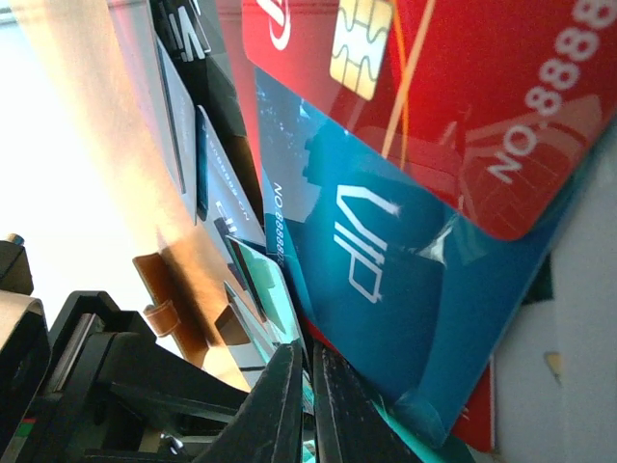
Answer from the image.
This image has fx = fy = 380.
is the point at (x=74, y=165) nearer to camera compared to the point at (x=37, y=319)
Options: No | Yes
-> No
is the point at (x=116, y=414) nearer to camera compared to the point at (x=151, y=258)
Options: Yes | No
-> Yes
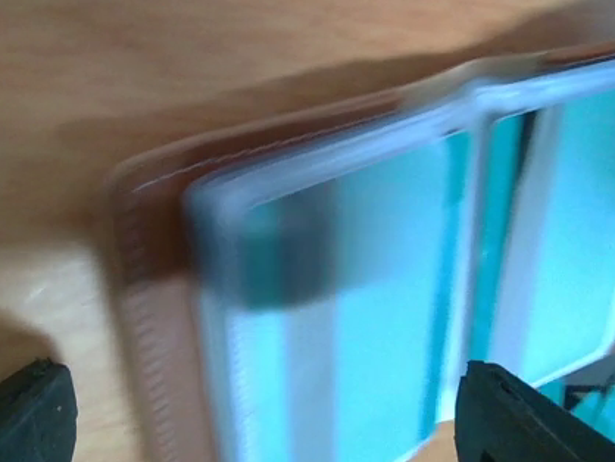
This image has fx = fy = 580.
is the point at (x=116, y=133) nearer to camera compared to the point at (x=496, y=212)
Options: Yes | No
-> Yes
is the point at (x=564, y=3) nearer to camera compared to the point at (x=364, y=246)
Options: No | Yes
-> No
